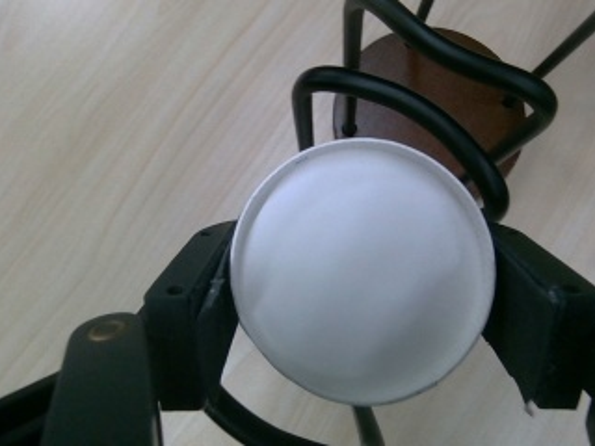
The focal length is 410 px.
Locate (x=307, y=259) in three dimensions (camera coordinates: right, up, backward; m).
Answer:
(0.002, -0.007, -0.082)

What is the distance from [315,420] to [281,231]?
16.5cm

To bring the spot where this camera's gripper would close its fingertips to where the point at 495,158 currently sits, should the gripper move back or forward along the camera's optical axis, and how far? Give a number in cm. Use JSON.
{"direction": "forward", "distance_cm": 3.2}

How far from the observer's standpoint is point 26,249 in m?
0.235

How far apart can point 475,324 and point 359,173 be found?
0.123ft

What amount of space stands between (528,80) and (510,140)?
0.034 meters

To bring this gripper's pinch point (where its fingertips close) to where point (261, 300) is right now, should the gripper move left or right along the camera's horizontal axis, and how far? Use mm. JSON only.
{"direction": "left", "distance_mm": 22}

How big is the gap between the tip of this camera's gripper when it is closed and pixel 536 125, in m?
0.066

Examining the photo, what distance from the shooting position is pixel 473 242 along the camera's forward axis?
7.9 cm

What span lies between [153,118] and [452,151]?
201 millimetres

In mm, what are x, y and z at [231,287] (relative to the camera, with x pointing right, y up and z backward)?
(-14, -14, -86)

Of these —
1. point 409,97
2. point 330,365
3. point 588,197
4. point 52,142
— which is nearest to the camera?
point 330,365

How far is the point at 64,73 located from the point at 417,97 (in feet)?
0.770

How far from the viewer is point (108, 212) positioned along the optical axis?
0.771ft

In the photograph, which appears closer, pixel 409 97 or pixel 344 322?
pixel 344 322

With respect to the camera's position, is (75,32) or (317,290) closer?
(317,290)

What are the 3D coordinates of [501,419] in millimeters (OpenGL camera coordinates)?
(107, -103, -206)

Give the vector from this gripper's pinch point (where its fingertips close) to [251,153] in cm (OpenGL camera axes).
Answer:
(-4.1, 4.8, -12.2)

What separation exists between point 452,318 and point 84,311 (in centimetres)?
21.3

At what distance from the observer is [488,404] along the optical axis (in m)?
0.207

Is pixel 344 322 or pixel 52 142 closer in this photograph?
pixel 344 322

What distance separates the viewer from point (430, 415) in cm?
20.8

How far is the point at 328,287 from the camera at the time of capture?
0.265 feet

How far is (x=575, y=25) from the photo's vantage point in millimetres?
234

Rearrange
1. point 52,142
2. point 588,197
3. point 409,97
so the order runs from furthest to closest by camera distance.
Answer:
1. point 52,142
2. point 588,197
3. point 409,97

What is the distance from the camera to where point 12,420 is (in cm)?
6.3

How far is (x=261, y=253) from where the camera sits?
8.3 cm
